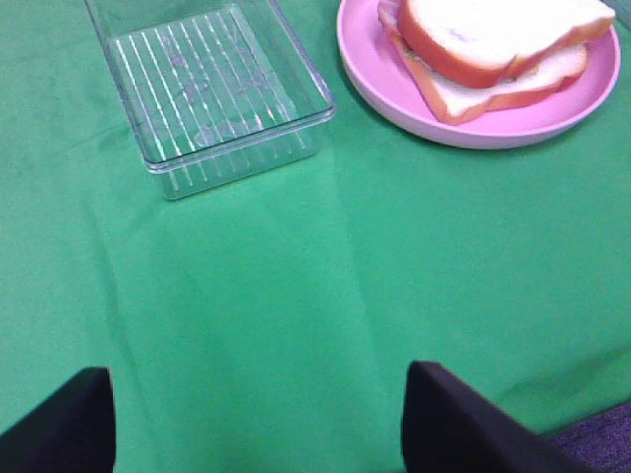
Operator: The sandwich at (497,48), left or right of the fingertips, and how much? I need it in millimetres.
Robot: Right 175 mm
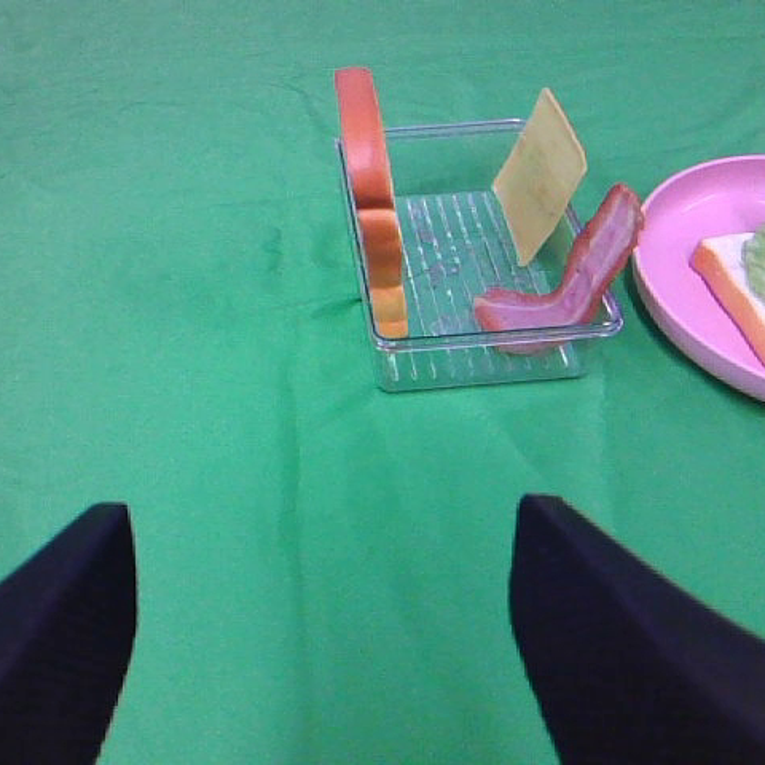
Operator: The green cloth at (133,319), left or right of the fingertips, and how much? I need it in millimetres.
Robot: Left 109 mm
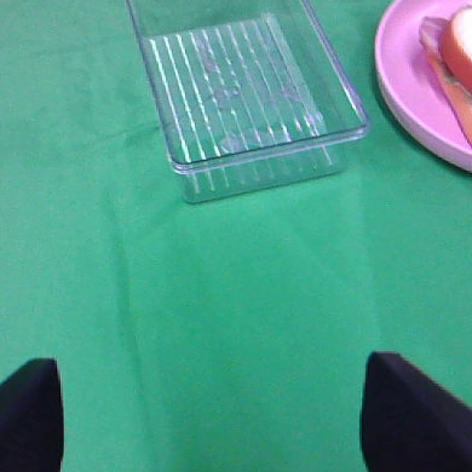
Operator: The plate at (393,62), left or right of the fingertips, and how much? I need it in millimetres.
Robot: Right 149 mm
